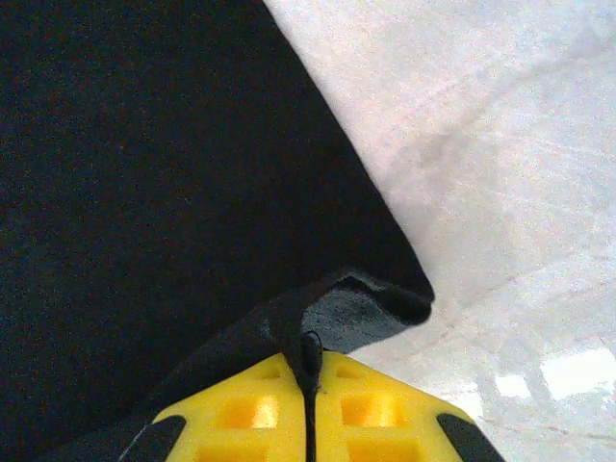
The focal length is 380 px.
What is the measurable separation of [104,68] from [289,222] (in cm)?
12.7

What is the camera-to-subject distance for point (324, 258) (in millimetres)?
170

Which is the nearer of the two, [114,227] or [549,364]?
[549,364]

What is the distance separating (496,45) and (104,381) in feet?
0.814

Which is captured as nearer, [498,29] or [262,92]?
[498,29]

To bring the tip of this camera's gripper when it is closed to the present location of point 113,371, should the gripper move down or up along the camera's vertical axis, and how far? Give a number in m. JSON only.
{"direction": "down", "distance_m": 0.043}

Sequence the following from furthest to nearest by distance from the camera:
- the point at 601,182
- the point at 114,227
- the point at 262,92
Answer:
1. the point at 114,227
2. the point at 262,92
3. the point at 601,182

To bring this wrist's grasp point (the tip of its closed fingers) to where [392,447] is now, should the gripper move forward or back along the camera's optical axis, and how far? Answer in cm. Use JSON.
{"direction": "back", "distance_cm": 3.4}

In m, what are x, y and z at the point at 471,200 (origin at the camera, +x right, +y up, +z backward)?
(0.066, 0.012, -0.147)

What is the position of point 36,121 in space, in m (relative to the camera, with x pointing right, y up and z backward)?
(-0.155, 0.064, -0.217)

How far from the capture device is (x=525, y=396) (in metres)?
0.154

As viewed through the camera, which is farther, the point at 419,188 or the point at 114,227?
the point at 114,227

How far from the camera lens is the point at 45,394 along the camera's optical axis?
8.59 inches

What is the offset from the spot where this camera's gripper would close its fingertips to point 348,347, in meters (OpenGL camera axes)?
(0.019, -0.016, -0.075)

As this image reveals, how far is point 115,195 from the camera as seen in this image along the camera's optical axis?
20.3cm

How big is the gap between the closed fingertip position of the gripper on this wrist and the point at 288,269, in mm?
87

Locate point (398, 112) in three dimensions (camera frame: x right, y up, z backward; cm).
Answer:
(3.8, 4.8, -15.1)

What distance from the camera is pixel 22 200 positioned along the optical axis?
22.4 centimetres

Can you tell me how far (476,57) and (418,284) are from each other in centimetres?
9.0

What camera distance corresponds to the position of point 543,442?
0.507 feet

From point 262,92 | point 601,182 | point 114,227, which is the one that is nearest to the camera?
point 601,182

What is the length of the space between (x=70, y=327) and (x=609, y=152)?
26.8cm

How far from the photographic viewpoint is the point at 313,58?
15.9 centimetres

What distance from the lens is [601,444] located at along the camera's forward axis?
14.7 centimetres

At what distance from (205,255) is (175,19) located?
0.111m

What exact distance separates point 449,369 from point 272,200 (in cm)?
10.7

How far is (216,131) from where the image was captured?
0.175m
